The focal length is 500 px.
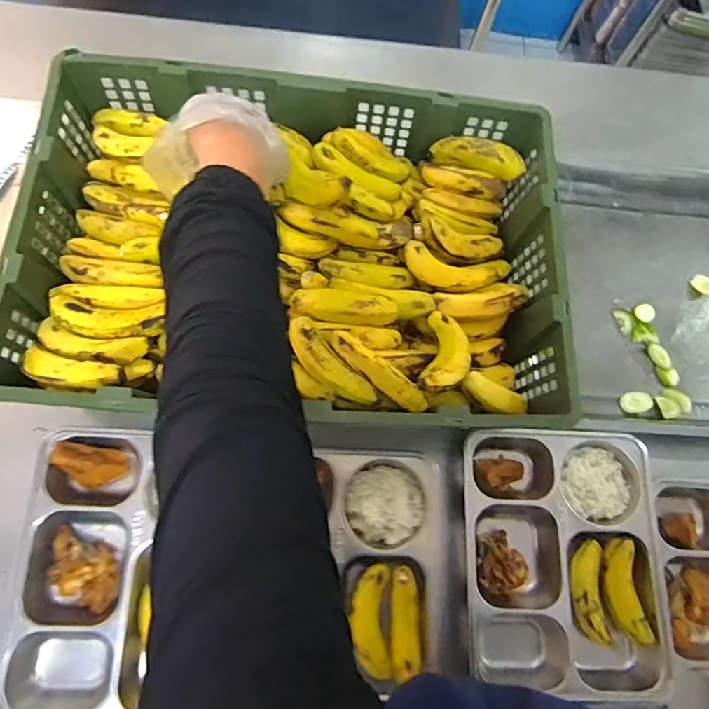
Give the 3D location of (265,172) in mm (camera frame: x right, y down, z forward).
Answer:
(-87, -177, 486)

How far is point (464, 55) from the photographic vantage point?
0.78 meters

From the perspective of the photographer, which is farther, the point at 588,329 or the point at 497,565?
the point at 588,329

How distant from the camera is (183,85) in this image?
55.6 centimetres

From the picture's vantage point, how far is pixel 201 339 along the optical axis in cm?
30.4

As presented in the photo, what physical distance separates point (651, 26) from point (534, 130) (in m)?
1.39

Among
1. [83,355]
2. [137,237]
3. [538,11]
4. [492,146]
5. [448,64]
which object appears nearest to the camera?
[83,355]

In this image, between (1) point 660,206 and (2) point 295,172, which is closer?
(2) point 295,172

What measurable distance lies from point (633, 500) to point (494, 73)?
650mm

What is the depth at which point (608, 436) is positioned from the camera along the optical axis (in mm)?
605

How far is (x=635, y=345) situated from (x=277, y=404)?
1.931 feet

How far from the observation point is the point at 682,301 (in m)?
0.72

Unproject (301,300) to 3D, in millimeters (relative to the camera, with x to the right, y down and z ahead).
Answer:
(-55, -56, 522)

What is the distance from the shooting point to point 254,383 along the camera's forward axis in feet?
0.96

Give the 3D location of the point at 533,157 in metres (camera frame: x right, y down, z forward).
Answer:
(0.216, -0.237, 0.601)

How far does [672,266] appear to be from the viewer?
0.75 metres

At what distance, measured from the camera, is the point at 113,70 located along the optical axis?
1.817 feet

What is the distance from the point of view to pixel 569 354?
0.49 m

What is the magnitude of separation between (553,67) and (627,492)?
61.0cm

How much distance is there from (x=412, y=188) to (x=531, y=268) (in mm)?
179

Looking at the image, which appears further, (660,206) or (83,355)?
(660,206)

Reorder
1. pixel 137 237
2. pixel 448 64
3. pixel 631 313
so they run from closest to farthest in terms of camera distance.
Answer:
pixel 137 237 → pixel 631 313 → pixel 448 64

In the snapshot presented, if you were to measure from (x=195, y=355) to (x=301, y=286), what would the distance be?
25.8 centimetres
